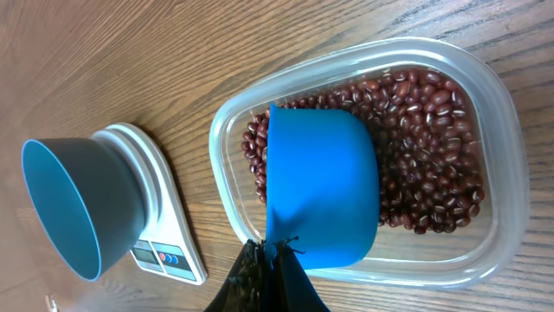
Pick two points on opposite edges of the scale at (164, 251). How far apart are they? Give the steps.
True size ~ 21.8 cm
Edges: (119, 123), (174, 278)
Size in the image = sqrt((174 - 119)**2 + (278 - 123)**2) = 164 px
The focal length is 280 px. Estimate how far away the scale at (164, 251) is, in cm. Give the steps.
Depth = focal length * true size / size in the image = 280 * 21.8 / 164 = 37.2 cm
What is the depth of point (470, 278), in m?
0.120
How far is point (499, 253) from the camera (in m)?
0.113
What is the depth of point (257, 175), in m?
0.198
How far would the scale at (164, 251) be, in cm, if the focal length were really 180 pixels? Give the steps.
Depth = focal length * true size / size in the image = 180 * 21.8 / 164 = 23.9 cm
